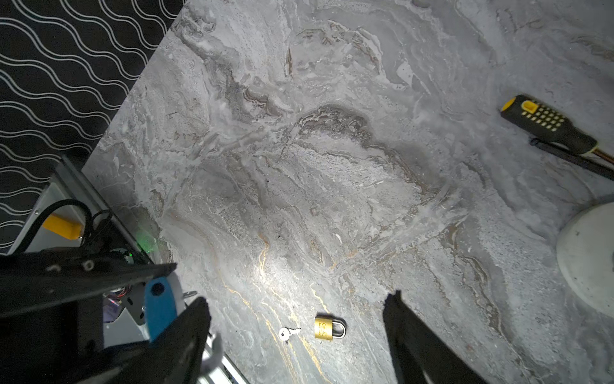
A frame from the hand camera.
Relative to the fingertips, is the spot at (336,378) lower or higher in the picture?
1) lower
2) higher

1)

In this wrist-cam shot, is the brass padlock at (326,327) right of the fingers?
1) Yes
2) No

1)

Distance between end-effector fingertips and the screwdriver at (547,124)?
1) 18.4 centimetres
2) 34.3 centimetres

2)

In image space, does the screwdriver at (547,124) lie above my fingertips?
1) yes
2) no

1)

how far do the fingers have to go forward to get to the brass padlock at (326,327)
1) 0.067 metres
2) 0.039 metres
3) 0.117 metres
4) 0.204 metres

3)

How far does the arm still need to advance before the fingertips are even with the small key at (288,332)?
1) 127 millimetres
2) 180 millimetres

1)

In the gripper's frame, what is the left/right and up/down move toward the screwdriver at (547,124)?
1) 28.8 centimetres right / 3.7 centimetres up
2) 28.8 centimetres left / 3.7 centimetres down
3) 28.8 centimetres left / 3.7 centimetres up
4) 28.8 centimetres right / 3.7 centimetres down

1)

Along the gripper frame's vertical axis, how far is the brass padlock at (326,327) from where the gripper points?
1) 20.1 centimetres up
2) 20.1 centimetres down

2)

